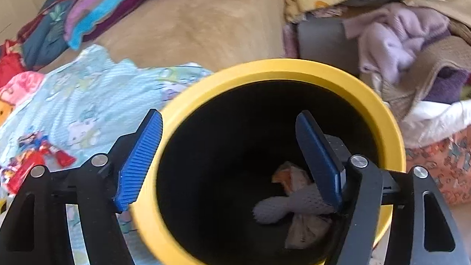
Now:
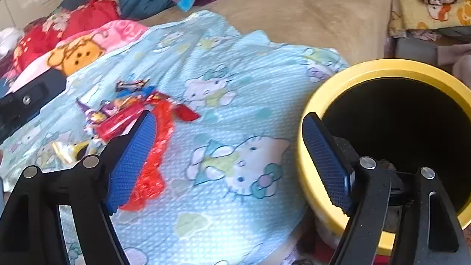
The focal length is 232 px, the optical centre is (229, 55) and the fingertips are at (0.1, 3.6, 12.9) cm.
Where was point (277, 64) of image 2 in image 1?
[134, 94]
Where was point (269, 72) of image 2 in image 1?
[127, 104]
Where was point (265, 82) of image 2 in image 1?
[123, 116]
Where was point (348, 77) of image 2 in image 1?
[196, 94]
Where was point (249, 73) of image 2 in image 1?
[112, 108]
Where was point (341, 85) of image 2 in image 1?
[187, 105]
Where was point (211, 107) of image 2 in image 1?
[82, 149]
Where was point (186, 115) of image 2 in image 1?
[63, 160]
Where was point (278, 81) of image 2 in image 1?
[133, 112]
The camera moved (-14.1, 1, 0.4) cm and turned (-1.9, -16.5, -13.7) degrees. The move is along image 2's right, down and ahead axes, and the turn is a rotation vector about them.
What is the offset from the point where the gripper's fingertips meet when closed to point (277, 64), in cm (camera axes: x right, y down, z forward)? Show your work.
Same point in image 1: (134, 94)
Lens distortion: too large to triangulate
Depth by eye ≈ 38.6 cm
Right of the camera = (x - centre x) × depth / focal length = (277 - 229) × 38.6 / 232 = 8.0 cm
Down from the camera = (y - centre y) × depth / focal length = (64 - 55) × 38.6 / 232 = 1.5 cm
Offset = (right, down, depth) - fingertips = (8.0, 1.5, 38.6) - (0.1, 3.6, 12.9) = (7.9, -2.1, 25.7) cm
Would closing now pinch that exact spot? no
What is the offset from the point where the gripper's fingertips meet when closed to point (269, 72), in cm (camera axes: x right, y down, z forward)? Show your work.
Same point in image 1: (127, 104)
Lens distortion: too large to triangulate
Depth by eye ≈ 37.7 cm
Right of the camera = (x - centre x) × depth / focal length = (269 - 229) × 37.7 / 232 = 6.5 cm
Down from the camera = (y - centre y) × depth / focal length = (72 - 55) × 37.7 / 232 = 2.8 cm
Offset = (right, down, depth) - fingertips = (6.5, 2.8, 37.7) - (0.1, 3.6, 12.9) = (6.4, -0.8, 24.8) cm
Would closing now pinch that exact spot? no
